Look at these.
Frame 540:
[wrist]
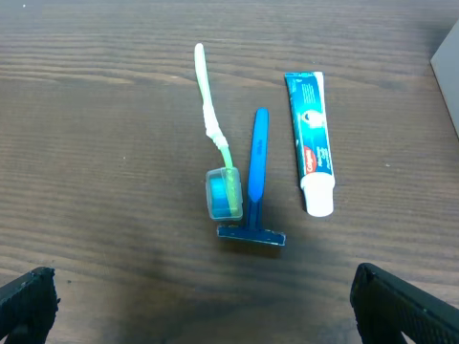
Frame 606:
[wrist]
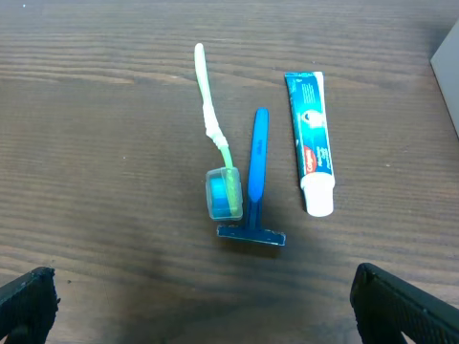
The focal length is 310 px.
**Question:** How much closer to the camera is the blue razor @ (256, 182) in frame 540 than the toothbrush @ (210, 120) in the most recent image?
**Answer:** 0.043 metres.

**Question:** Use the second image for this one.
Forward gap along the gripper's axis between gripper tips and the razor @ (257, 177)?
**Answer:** 0.122 metres.

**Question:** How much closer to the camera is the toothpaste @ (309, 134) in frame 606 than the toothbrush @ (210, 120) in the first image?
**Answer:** 0.035 metres.

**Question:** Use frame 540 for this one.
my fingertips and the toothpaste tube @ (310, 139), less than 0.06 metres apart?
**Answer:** No.

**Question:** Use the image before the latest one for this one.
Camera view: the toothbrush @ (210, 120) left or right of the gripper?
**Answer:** Right.

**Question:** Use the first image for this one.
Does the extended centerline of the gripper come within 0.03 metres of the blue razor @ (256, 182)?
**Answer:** No.

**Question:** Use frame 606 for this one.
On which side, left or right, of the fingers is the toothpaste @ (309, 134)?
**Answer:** Right.

